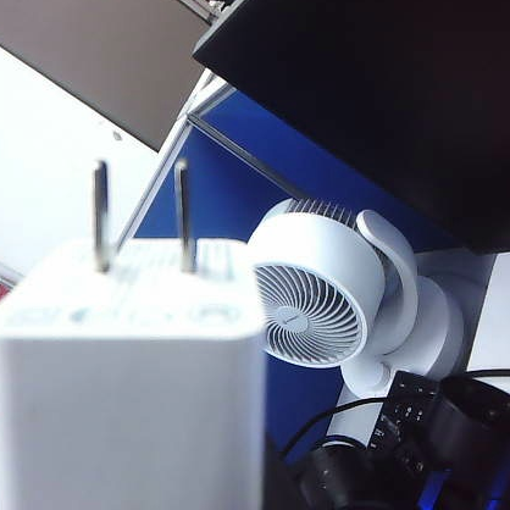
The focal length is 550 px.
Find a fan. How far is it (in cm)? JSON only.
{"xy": [349, 305], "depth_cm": 67.8}
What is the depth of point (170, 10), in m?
2.08
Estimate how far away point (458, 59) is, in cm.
35.2
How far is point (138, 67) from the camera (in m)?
2.03
